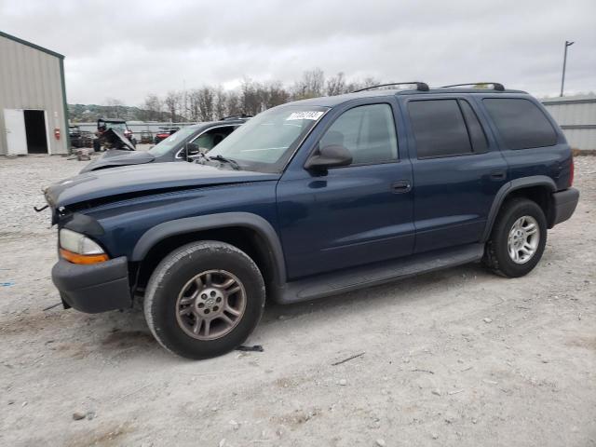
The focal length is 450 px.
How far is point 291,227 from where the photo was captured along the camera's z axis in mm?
3305

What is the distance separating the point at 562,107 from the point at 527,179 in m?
16.5

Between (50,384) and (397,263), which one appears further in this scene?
(397,263)

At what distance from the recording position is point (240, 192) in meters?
3.18

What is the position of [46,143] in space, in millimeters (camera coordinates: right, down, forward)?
(-13423, -4243, 24000)

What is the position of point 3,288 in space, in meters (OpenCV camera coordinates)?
(-2.96, 0.65, 4.52)

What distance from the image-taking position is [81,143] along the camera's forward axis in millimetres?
28281

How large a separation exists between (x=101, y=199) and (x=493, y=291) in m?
3.50

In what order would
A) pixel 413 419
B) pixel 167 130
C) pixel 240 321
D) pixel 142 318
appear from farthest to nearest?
pixel 167 130 > pixel 142 318 > pixel 240 321 > pixel 413 419

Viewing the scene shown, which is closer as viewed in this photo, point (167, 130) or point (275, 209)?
point (275, 209)

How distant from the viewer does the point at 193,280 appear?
3.01m

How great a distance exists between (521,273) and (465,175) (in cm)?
133

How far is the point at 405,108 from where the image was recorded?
3904 mm

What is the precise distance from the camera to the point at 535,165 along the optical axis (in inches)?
176

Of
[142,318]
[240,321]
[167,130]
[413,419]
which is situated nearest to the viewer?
[413,419]

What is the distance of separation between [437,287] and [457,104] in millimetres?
1760

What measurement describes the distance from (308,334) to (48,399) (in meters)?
1.79

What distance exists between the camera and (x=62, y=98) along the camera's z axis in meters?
23.2

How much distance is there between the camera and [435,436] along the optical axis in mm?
2338

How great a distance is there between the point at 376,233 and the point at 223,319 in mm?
1396

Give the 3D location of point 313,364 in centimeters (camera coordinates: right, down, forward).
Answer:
(10, 96, 307)

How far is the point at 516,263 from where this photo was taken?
179 inches

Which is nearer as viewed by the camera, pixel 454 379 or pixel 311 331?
pixel 454 379
